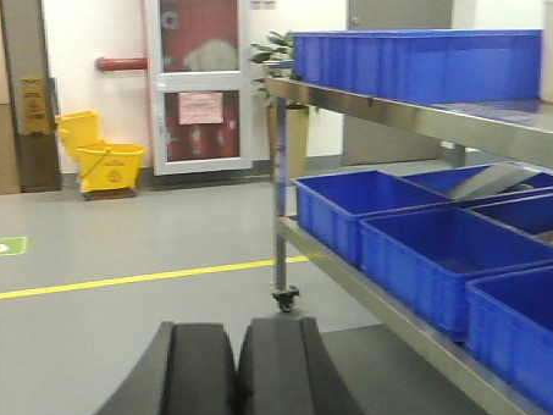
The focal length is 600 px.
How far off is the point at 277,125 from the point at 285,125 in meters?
0.025

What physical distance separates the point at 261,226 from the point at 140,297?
1.022m

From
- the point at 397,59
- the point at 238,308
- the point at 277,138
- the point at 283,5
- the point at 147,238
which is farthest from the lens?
the point at 283,5

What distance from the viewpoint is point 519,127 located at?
102.6cm

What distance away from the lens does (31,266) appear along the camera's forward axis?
8.852ft

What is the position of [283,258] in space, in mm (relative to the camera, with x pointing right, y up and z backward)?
(30, -188, -2234)

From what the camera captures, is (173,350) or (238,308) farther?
(238,308)

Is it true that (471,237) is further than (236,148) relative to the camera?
No

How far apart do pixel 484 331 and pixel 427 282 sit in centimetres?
19.1

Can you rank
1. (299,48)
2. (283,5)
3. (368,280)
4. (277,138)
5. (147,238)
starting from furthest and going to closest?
(283,5) > (147,238) > (277,138) > (299,48) > (368,280)

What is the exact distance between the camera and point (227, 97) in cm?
403.0

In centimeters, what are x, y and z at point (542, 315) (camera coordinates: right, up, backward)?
(57.0, -23.2, -134.6)

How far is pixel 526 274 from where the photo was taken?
130.3 centimetres

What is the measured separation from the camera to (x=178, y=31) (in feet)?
12.519

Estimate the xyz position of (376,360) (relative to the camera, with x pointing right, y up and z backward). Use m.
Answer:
(0.325, -0.498, -1.988)

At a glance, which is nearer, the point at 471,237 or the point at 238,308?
the point at 471,237

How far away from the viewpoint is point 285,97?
194.8 cm

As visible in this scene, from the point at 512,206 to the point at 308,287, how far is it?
0.952 m

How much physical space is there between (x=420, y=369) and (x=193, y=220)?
172.9cm

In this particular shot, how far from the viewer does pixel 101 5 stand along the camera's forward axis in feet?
12.418

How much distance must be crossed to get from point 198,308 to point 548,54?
4.815 feet

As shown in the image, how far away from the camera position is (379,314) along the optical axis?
154.2 cm

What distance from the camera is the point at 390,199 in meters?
2.107
